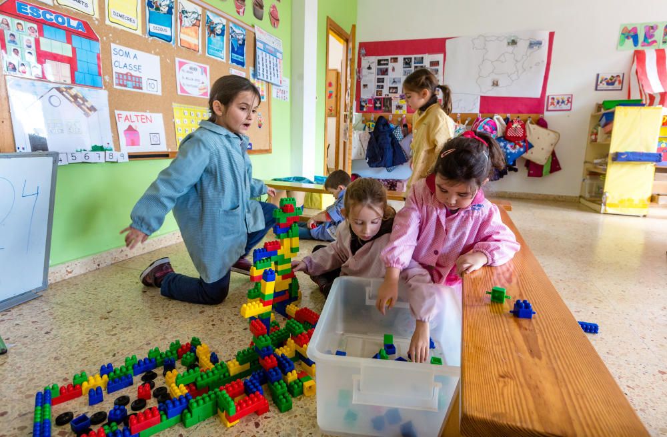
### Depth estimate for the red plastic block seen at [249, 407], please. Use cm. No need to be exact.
112 cm

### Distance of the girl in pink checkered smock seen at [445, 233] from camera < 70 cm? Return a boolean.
false

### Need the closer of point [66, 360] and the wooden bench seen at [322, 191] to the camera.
point [66, 360]

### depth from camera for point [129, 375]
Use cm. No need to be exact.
122 cm

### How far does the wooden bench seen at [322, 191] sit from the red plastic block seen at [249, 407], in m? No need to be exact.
1.77 m

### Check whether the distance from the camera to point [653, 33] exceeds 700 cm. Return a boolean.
false

